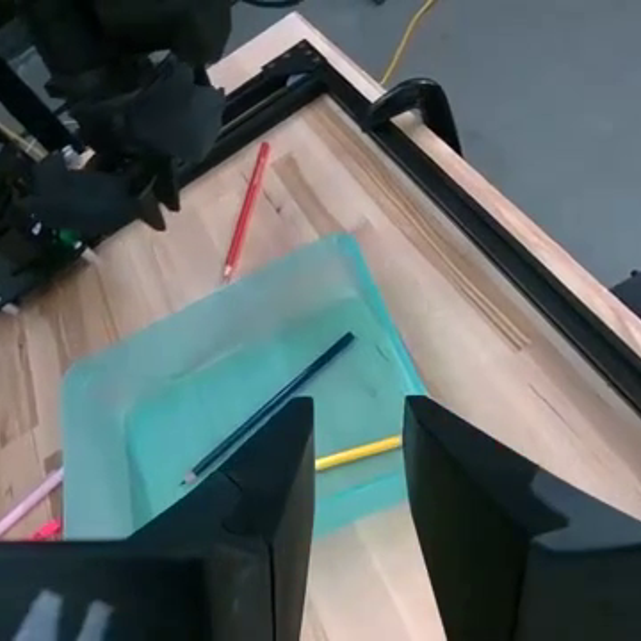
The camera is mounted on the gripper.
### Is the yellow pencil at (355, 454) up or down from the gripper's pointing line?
Down.

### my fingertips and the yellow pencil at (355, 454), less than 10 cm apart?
No.

